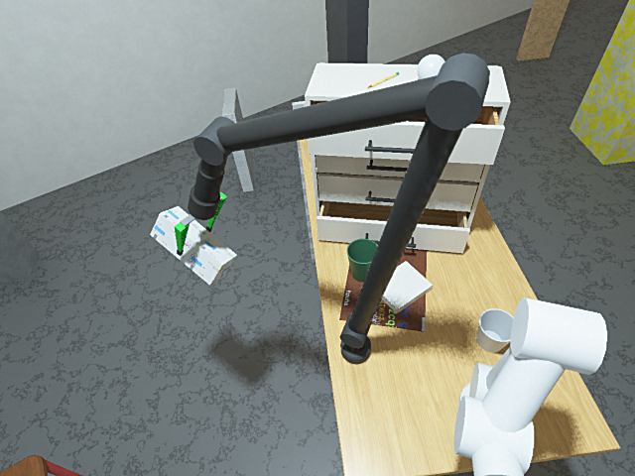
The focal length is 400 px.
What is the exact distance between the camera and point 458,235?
1134 mm

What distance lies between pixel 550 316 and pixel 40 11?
112.67 inches

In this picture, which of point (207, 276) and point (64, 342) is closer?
point (207, 276)

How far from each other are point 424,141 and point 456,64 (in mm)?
91

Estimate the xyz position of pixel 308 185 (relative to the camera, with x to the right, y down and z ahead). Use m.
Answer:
(-0.034, -0.188, 1.451)

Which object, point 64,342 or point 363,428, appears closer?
point 363,428

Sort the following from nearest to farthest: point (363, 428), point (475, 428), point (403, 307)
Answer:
point (475, 428)
point (363, 428)
point (403, 307)

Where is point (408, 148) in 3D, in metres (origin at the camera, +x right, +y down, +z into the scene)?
(0.211, -0.209, 0.935)

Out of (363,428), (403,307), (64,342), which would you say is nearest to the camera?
(363,428)

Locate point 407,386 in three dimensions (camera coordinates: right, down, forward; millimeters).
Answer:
(213, 352, 954)

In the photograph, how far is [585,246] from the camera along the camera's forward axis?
7.339 ft

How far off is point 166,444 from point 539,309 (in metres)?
1.677

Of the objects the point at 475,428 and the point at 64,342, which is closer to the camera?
the point at 475,428

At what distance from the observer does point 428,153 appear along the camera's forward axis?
0.490m

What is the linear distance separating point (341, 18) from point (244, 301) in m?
1.474

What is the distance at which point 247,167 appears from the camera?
2575 millimetres

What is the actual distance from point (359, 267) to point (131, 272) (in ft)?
5.677

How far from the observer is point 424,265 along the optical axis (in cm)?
118.1

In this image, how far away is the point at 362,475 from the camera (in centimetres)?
83.8

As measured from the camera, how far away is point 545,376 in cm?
55.2

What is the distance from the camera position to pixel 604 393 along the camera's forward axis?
171.8cm

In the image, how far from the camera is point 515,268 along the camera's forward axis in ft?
3.790

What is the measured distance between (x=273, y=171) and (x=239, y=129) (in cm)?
225.8
